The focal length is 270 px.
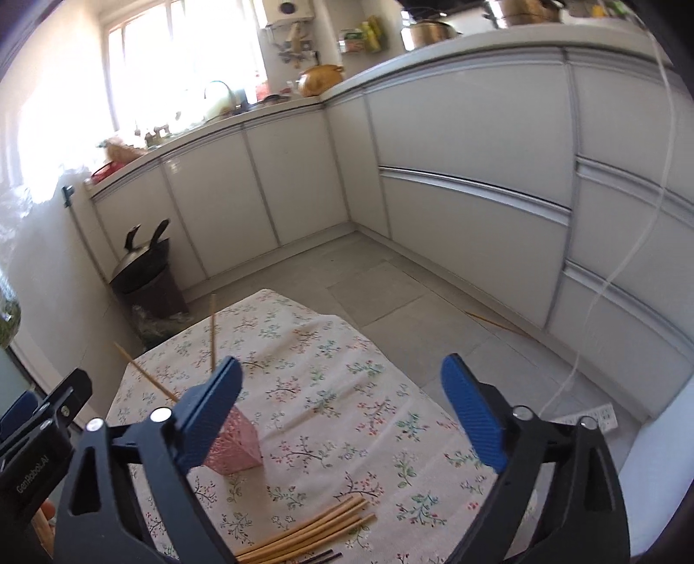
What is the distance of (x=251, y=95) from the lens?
4.364ft

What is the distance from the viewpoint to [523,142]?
391mm

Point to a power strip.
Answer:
[607, 417]

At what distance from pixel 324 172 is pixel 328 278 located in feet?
1.759

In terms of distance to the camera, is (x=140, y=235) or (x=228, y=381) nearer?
(x=228, y=381)

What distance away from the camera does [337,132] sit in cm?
108.2

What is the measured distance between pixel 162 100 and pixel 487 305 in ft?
6.789

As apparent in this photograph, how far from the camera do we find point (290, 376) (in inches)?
15.94

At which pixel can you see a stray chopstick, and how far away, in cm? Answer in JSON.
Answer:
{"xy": [495, 323], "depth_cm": 71.5}

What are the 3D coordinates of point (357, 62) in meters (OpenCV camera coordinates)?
(0.091, -1.356, 1.186)

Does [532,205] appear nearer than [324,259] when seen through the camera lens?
Yes

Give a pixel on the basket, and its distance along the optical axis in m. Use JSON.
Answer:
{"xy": [237, 447], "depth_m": 0.249}

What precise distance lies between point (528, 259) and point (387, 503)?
57.5cm

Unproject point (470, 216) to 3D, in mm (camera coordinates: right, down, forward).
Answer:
(345, -190, 644)

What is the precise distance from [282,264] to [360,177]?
583 millimetres

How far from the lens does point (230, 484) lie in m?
0.257

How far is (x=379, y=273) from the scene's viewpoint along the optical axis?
42.92 inches

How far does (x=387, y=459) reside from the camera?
0.263 metres

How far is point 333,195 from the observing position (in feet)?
4.311

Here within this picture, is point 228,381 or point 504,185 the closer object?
point 228,381
